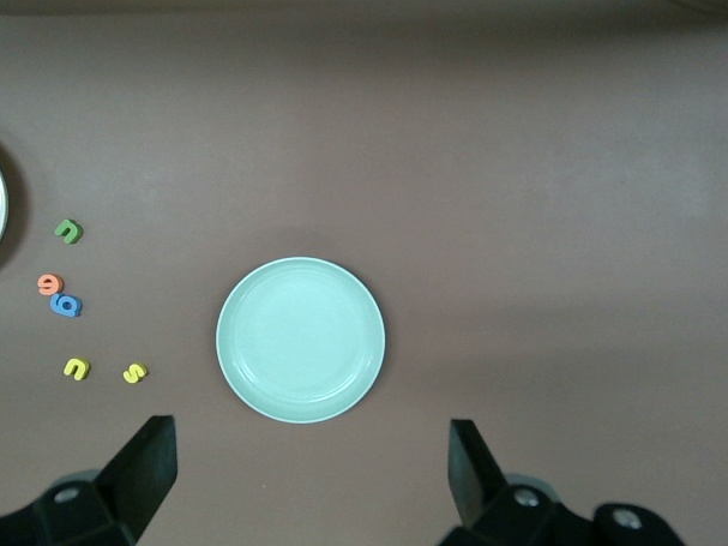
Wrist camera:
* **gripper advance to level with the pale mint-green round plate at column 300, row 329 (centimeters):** 39.7
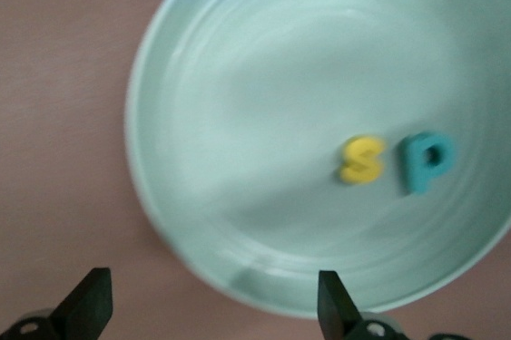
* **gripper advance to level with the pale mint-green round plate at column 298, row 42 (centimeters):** 2.4
